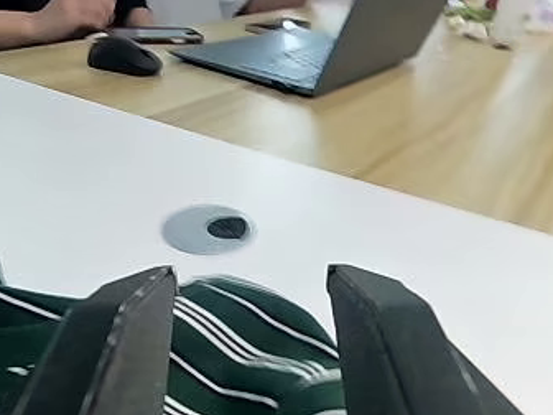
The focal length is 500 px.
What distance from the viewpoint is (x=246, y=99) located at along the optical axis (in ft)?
1.921

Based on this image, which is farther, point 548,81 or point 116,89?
point 548,81

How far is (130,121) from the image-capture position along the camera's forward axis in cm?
48.1

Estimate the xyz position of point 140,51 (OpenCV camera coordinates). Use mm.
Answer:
(-169, -191, 635)

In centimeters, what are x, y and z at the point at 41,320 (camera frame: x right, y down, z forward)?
(-9.8, 4.7, 19.8)

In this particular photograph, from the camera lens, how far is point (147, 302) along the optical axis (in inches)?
3.00

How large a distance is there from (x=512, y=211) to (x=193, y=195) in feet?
0.768

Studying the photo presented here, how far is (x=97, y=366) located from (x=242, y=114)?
491 mm

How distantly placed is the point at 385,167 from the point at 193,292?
27.3cm

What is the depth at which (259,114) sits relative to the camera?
541 mm

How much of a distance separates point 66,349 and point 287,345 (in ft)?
0.469

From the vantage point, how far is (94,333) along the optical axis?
0.066m

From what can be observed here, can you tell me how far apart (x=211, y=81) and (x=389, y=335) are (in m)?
0.602

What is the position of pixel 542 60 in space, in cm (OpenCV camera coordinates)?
(45.0, -24.6, 93.7)

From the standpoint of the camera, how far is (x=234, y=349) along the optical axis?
190 mm

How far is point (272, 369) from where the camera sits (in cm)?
18.2

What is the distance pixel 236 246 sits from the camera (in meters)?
0.298

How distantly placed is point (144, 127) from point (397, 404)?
0.439 m

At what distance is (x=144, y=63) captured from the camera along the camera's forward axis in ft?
2.066
